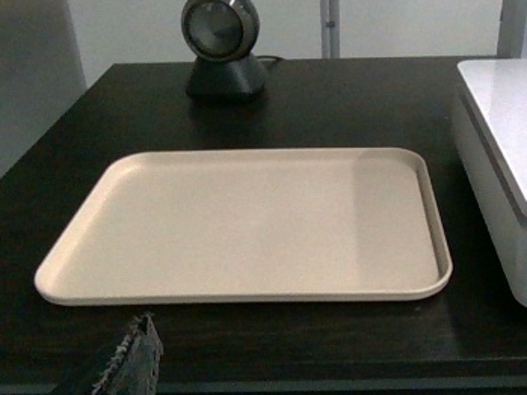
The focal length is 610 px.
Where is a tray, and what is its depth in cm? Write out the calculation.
Location: (251, 225)
Edges: (66, 229), (440, 222)
Apparent size = sqrt((440 - 66)^2 + (229 - 222)^2) = 374 px
Real size ≈ 30.5 cm
Depth = focal length * real size / apparent size = 610 * 30.5 / 374 = 49.7 cm
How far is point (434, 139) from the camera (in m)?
0.647
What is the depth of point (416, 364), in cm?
38.1
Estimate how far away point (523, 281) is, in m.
0.387
